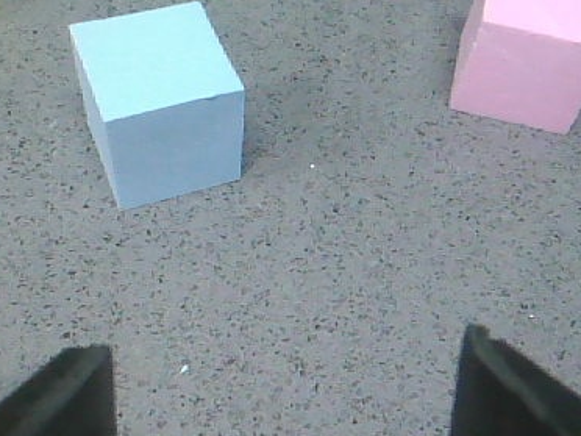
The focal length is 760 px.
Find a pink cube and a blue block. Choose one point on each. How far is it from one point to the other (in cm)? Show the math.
Pink cube: pixel (538, 44), depth ≈ 36.2 cm
Blue block: pixel (163, 91), depth ≈ 31.4 cm
Difference across the image ≈ 17.2 cm
Depth difference = 36.2 − 31.4 = 4.8 cm
Distance = √(difference across the image² + depth difference²) = √(17.2² + 4.8²) = 17.9 cm
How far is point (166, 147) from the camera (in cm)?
32.9
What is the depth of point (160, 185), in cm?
34.7
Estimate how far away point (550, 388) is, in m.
0.10
